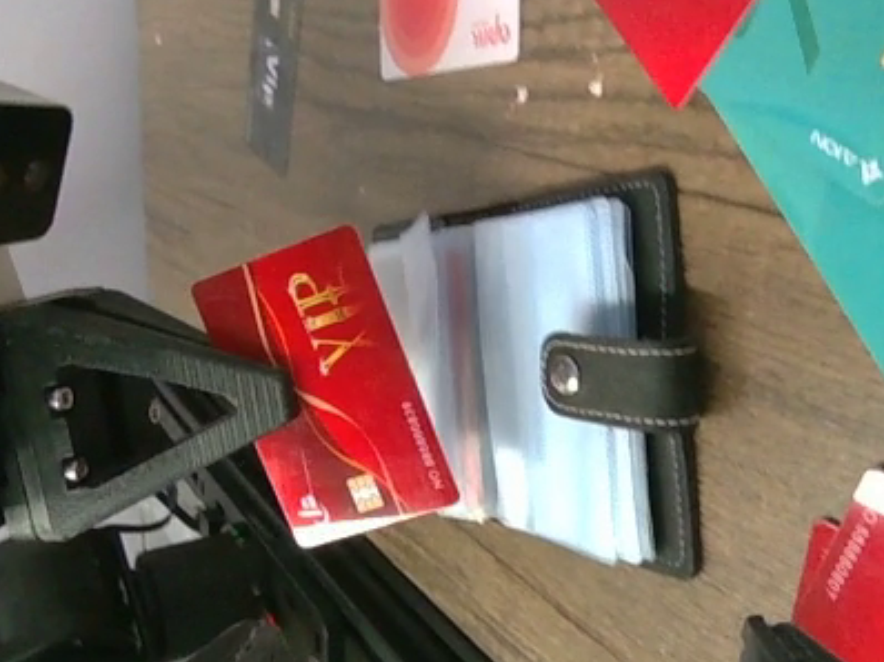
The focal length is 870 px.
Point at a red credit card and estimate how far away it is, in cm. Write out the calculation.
Position in the image: (356, 465)
Edge pixels: (271, 253), (379, 528)
Size in the image = √((379 − 271)² + (528 − 253)²) = 295 px
Physical size ≈ 8.4 cm
Distance = focal length × physical size / size in the image = 870 × 8.4 / 295 = 24.8 cm
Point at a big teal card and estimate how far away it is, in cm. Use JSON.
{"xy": [845, 61], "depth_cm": 17.0}
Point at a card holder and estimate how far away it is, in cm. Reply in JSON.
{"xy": [636, 380], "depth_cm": 20.5}
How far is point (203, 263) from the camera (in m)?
0.538
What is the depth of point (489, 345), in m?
0.270
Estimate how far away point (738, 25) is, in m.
0.191
